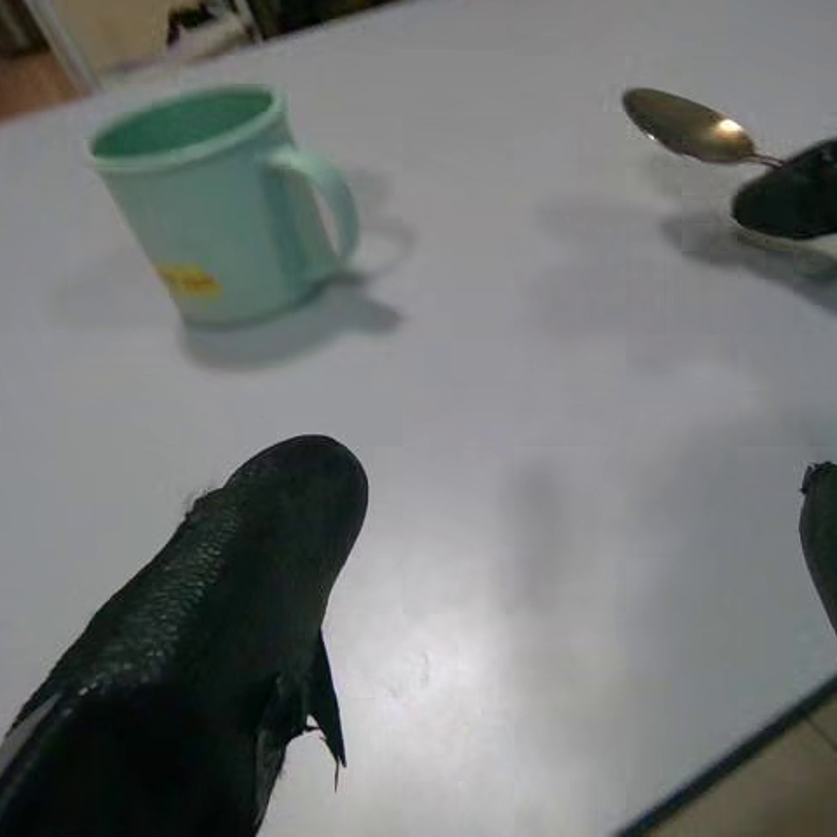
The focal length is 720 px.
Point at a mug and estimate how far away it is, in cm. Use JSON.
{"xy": [206, 173], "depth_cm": 26.1}
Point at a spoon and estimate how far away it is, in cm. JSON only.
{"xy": [691, 129], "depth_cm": 28.7}
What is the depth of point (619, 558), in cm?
20.4
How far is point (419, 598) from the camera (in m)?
0.204
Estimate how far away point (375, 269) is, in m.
0.327
